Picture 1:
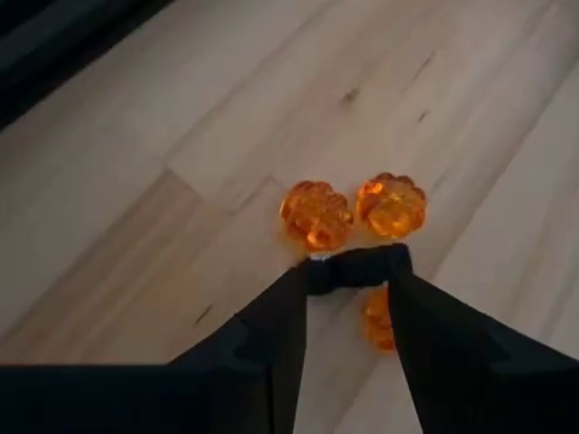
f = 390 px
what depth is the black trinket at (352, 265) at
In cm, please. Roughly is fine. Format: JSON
{"answer_cm": 12}
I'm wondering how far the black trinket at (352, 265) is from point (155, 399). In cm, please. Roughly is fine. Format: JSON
{"answer_cm": 9}
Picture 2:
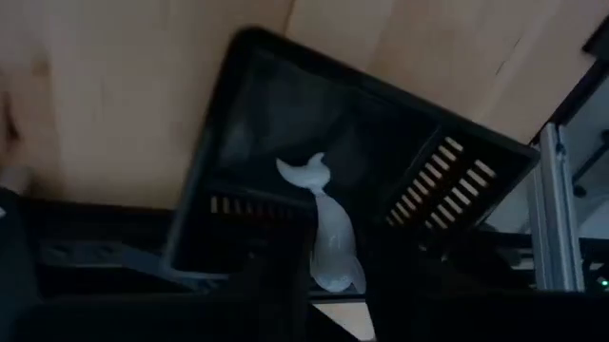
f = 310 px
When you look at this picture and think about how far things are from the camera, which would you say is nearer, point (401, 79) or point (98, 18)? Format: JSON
{"answer": "point (98, 18)"}
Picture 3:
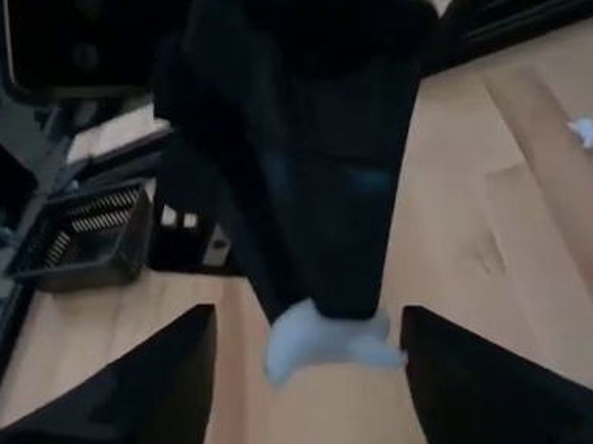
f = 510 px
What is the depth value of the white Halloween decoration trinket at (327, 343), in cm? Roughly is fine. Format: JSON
{"answer_cm": 9}
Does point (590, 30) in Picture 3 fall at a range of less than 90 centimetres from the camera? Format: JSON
{"answer": true}
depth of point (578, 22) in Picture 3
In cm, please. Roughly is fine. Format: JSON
{"answer_cm": 52}
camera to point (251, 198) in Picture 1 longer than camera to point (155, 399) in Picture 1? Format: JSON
{"answer": true}
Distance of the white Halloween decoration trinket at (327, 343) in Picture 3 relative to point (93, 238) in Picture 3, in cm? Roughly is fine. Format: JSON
{"answer_cm": 56}
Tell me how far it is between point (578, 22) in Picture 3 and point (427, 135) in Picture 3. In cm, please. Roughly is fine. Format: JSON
{"answer_cm": 19}
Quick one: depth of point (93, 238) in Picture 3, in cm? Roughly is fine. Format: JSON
{"answer_cm": 60}
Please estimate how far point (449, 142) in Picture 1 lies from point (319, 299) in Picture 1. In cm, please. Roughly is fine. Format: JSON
{"answer_cm": 8}
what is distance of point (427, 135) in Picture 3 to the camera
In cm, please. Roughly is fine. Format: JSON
{"answer_cm": 49}
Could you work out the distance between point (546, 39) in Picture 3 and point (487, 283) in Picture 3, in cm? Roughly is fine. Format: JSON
{"answer_cm": 29}
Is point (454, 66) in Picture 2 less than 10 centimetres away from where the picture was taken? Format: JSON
{"answer": false}
